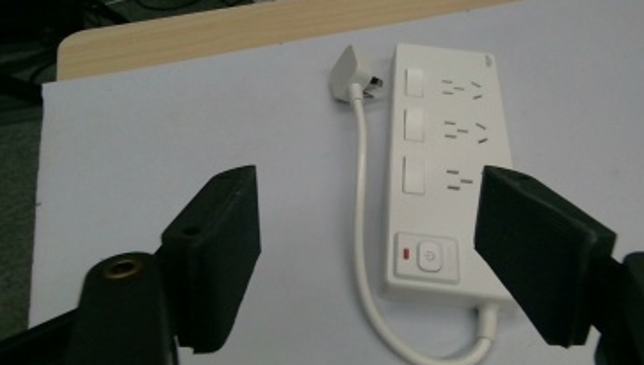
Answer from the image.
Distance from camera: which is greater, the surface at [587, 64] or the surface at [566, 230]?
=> the surface at [587, 64]
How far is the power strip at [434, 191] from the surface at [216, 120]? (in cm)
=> ~17.7 centimetres
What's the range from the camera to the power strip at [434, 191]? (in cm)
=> ~24.8 centimetres
